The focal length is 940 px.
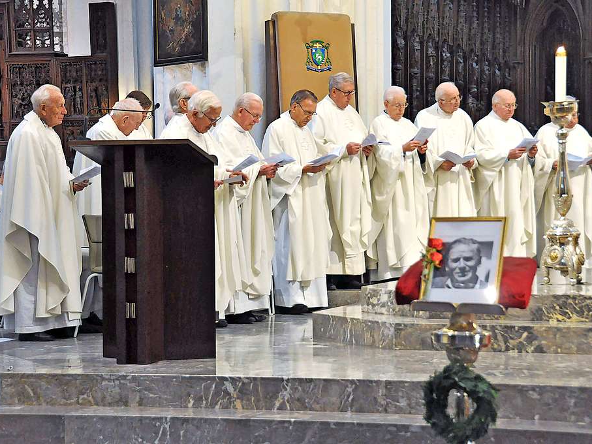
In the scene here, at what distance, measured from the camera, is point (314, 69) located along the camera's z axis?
8889 mm

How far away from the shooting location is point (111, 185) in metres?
5.68

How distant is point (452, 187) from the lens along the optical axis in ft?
28.4

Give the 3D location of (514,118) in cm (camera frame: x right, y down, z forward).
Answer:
(264, -125, 1132)

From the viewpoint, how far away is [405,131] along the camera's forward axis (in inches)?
343

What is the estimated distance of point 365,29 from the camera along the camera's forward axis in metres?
9.63

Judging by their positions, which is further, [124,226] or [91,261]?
[91,261]

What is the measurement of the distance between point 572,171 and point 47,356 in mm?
5623

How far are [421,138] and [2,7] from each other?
6.47 metres

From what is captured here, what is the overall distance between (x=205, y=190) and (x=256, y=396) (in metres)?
1.26

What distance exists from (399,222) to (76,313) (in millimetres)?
3165

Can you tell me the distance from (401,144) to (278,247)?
1.51 metres

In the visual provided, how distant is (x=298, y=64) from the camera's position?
29.0 feet

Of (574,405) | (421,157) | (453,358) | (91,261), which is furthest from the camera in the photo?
(421,157)

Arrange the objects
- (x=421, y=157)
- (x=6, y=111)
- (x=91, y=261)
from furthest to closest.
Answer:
(x=6, y=111)
(x=421, y=157)
(x=91, y=261)

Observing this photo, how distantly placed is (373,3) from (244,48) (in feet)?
5.10

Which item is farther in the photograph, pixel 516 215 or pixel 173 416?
pixel 516 215

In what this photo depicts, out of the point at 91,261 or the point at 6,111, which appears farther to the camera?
the point at 6,111

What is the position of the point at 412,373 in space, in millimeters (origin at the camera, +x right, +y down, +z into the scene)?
(593, 771, 4763)

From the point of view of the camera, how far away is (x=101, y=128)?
733cm

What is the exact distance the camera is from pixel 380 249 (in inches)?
335

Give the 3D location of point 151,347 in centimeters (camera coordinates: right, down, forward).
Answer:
(-81, 70, 523)

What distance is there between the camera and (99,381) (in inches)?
194
